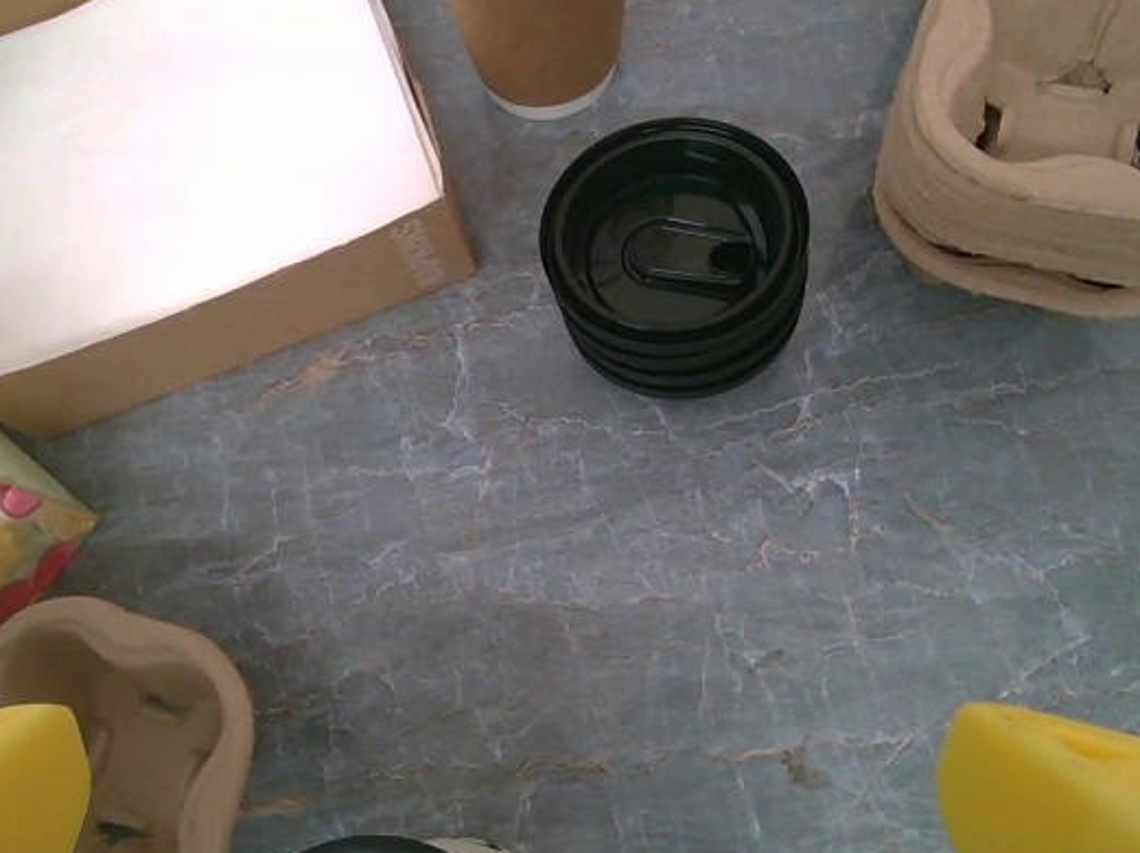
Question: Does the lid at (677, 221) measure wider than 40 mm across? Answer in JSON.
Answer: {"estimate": true}

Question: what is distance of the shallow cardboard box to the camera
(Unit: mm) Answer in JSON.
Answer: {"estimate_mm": 335}

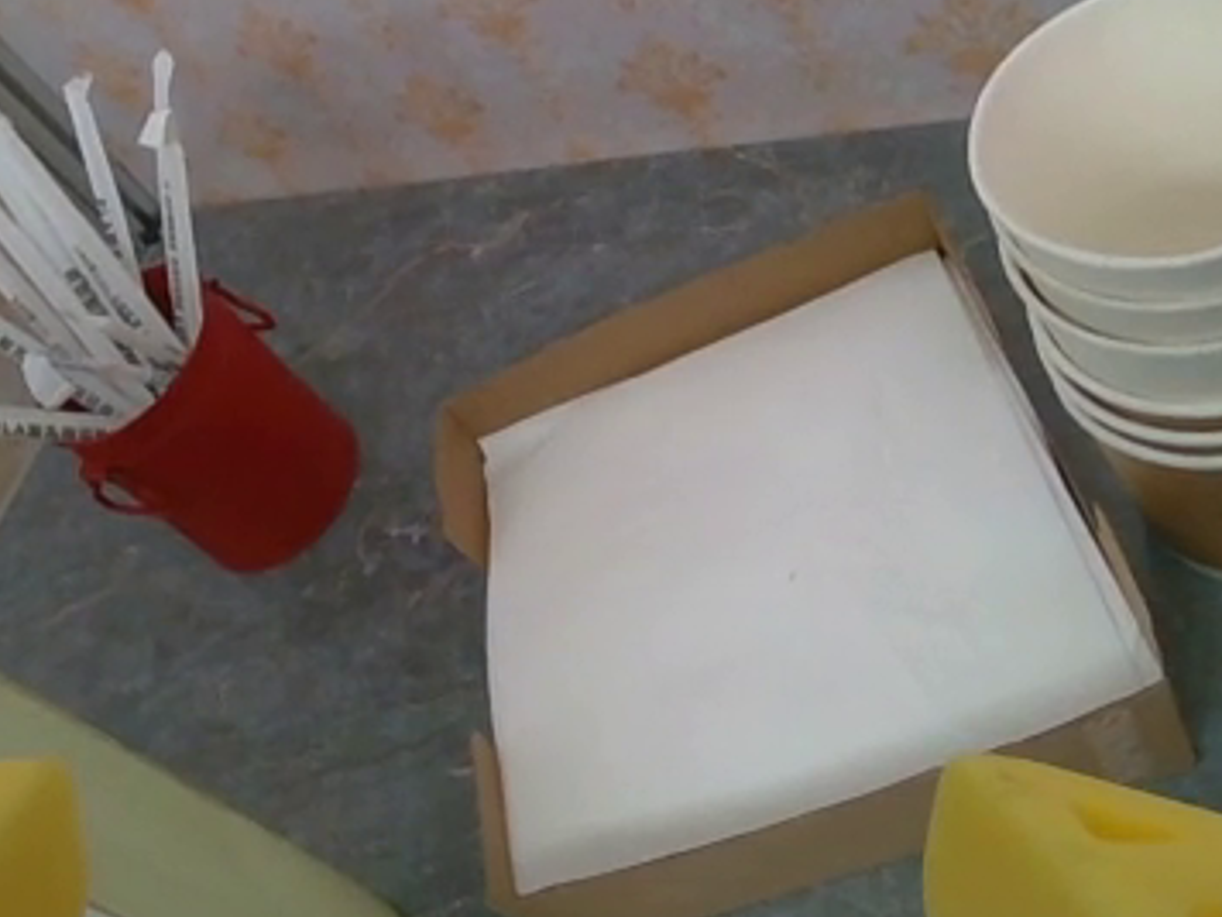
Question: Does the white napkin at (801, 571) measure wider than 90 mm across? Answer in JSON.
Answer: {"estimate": true}

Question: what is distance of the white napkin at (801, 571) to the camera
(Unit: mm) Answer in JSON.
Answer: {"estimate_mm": 453}

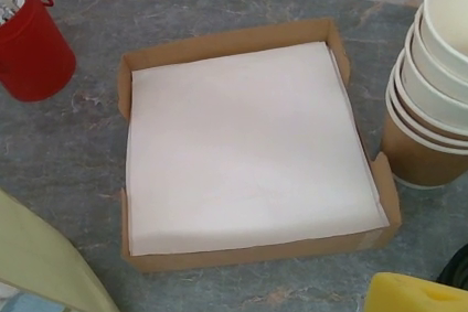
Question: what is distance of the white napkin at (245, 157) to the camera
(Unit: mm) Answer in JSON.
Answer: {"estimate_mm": 380}

